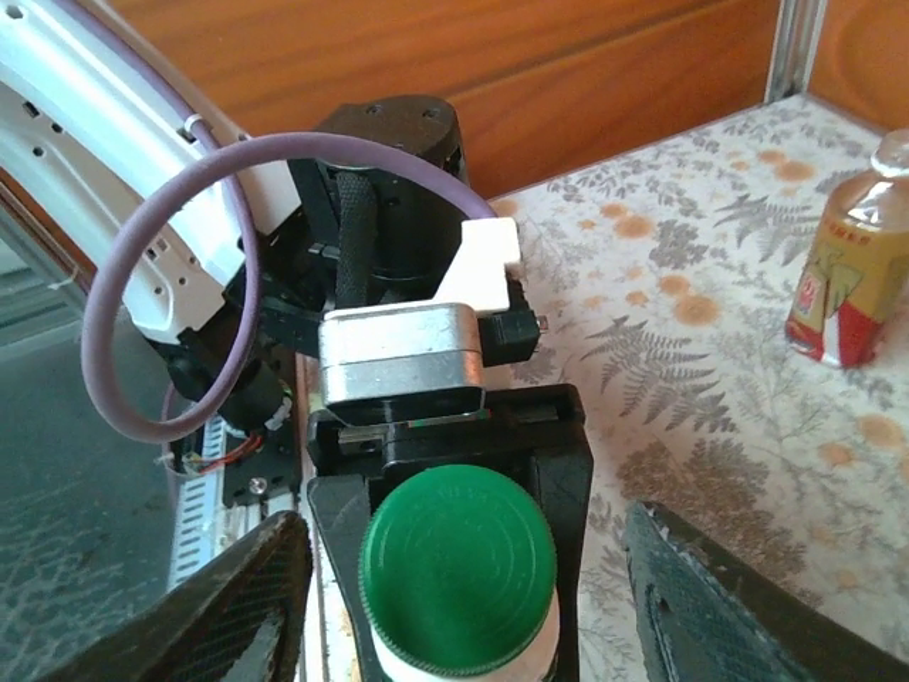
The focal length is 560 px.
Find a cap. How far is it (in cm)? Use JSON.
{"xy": [455, 569], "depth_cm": 10.6}
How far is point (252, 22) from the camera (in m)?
0.587
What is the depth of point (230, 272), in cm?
28.2
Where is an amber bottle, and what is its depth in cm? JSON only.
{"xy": [850, 277], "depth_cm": 38.4}
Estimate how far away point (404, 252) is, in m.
0.224
